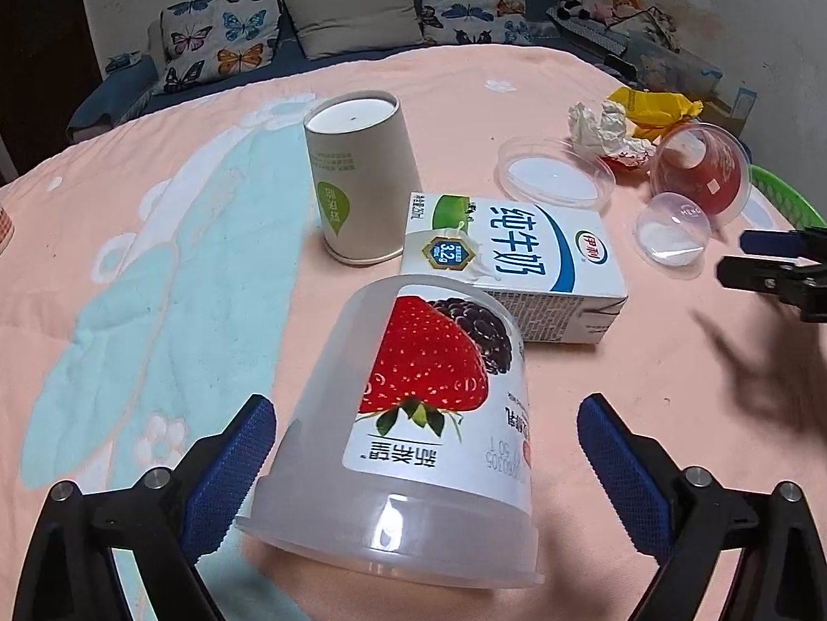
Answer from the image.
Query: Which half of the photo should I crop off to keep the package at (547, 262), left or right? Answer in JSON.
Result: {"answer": "left"}
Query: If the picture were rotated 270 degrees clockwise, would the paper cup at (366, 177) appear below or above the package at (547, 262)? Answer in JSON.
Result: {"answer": "below"}
